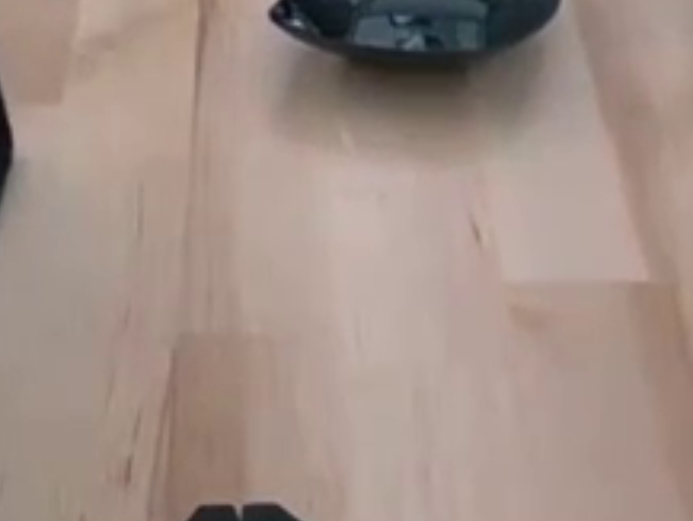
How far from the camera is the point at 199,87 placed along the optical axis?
37.0 centimetres

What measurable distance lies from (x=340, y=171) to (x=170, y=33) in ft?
0.321

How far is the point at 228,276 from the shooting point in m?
0.308

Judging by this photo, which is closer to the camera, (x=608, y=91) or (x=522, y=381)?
(x=522, y=381)

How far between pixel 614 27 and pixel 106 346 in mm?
224

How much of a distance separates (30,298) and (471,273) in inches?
5.09

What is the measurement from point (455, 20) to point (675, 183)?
88 millimetres

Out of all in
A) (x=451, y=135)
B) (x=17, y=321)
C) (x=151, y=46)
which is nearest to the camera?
(x=17, y=321)

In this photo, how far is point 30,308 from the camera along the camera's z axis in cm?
29.6

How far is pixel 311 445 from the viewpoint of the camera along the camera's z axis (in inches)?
10.57

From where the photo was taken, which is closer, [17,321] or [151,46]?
[17,321]

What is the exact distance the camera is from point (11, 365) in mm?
280

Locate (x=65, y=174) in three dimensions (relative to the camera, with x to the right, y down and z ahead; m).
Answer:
(-0.093, -0.029, 0.337)

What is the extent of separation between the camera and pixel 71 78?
1.222 ft

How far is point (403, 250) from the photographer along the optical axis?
31.9 centimetres

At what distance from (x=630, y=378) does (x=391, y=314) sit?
6.5 centimetres

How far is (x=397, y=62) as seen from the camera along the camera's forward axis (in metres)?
0.368

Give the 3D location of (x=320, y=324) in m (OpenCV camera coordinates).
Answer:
(-0.008, 0.018, 0.297)

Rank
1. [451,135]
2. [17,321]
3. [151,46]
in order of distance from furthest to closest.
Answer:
[151,46] > [451,135] > [17,321]

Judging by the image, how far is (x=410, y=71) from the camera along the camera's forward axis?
1.232ft

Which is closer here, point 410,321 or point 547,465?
point 547,465

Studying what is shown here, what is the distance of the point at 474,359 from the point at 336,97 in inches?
4.72

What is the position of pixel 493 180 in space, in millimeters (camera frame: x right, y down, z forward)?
(44, -24, 343)
